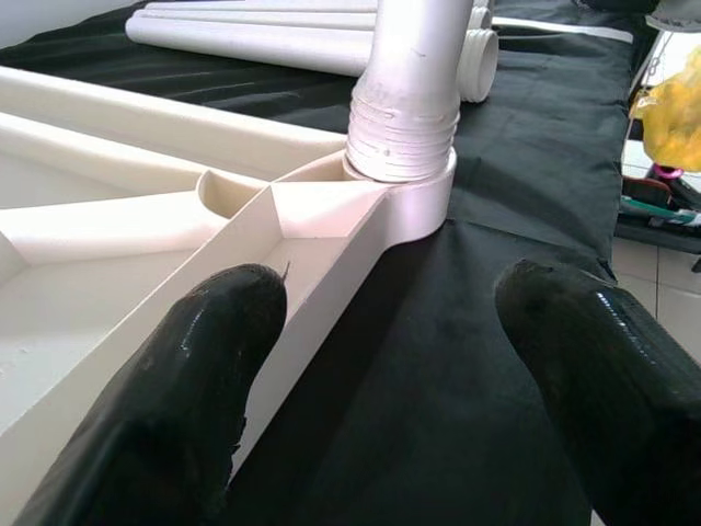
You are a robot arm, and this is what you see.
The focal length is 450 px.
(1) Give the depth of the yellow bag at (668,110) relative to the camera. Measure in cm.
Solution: 97.0 centimetres, roughly.
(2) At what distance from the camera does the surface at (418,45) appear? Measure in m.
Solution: Estimated at 0.178 metres.
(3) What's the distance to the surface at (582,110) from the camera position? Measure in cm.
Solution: I'd say 35.8 centimetres.
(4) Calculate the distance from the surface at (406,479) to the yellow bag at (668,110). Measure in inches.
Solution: About 44.6 inches.
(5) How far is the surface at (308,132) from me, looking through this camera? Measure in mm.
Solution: I'd say 241 millimetres.
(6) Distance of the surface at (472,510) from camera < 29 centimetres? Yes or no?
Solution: Yes.
